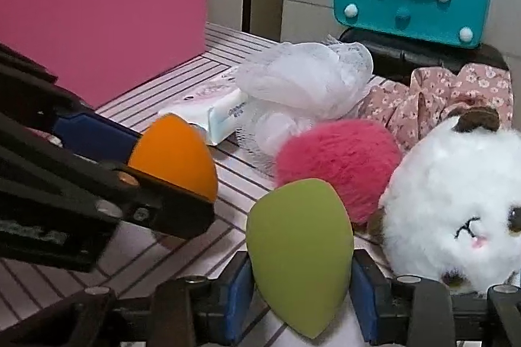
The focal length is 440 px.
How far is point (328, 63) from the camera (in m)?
0.229
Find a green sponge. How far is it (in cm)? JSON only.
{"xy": [301, 256], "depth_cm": 13.8}
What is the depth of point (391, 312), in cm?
9.7
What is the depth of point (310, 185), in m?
0.146
